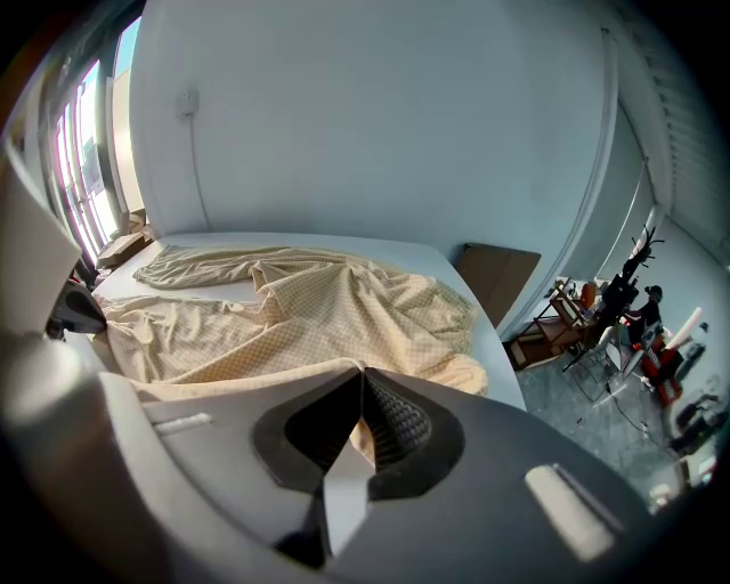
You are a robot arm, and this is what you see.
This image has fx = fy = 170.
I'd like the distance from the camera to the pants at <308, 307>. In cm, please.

The range from the camera to the pants at <308, 307> is 25.0 centimeters.

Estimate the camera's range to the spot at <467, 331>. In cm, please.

Looking through the camera, the spot at <467, 331> is about 22.6 centimeters away.

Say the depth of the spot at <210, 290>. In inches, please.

The estimated depth of the spot at <210, 290> from the camera is 10.7 inches.

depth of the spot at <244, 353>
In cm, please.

In camera coordinates, the spot at <244, 353> has a depth of 17.9 centimeters.

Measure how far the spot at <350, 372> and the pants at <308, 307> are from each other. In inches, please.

distance from the spot at <350, 372> to the pants at <308, 307> is roughly 6.7 inches

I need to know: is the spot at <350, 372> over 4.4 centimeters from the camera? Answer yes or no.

yes

